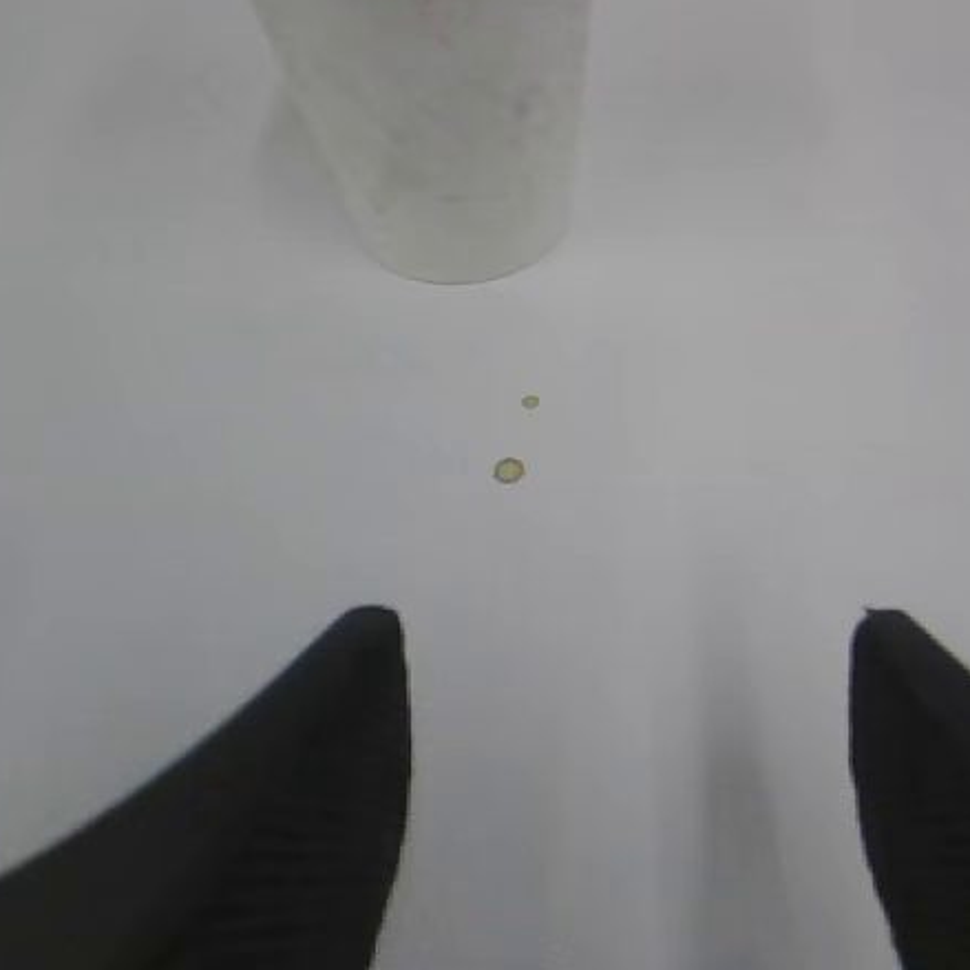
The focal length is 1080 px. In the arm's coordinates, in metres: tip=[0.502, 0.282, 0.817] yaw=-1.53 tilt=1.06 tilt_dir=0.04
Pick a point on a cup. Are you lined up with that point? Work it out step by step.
Cup: pixel (434, 87)
Going straight down, the gripper lands at: (629, 870)
Offset right in the picture ~ -0.036 m
Offset up in the picture ~ 0.122 m
Picture right, in the arm's axes = (cos(yaw), sin(yaw)) = (cos(-1.53), sin(-1.53)) = (0.041, -0.999)
Picture up, in the arm's axes = (-sin(yaw), cos(yaw)) = (0.999, 0.041)
Move = offset right * picture right + offset up * picture up = -0.036 * (0.041, -0.999) + 0.122 * (0.999, 0.041) = (0.120, 0.041) m
Target = tip + move = (0.502, 0.282) + (0.120, 0.041) = (0.622, 0.323) m
Length of the move = sqrt(0.120**2 + 0.041**2) = 0.127 m
Lined up (within 0.02 m)? 0.127 >= 0.02, so no
